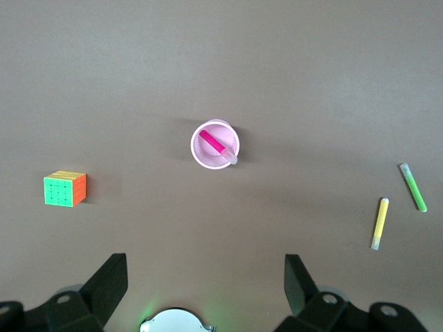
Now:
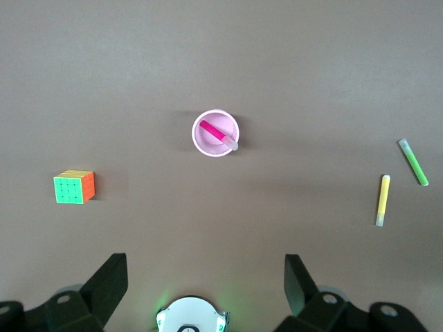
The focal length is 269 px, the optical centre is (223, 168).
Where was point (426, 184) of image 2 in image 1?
[425, 210]
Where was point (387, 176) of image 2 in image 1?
[386, 200]
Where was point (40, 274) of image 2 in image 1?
[22, 276]
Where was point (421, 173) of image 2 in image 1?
[420, 199]
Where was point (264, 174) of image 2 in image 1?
[262, 189]
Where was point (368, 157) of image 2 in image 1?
[368, 179]
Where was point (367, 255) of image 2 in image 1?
[360, 278]
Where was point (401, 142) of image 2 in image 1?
[402, 166]
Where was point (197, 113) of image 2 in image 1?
[198, 122]
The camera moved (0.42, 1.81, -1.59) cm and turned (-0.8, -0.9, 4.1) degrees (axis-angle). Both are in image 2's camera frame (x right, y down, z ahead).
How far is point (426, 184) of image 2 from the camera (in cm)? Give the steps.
In image 1: (425, 210)
Lens distortion: small
Corrected for the turn = (425, 210) rotated by (0.8, 0.9, -4.1) degrees = (434, 192)
Disparity in x = 434 - 426 = 8 px, too small to triangulate
Depth by eye ≈ 63.5 cm
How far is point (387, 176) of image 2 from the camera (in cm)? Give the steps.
In image 1: (386, 200)
Lens distortion: small
Corrected for the turn = (386, 200) rotated by (0.8, 0.9, -4.1) degrees = (393, 185)
Disparity in y = 185 - 176 = 9 px, too small to triangulate
Depth by eye ≈ 63.3 cm
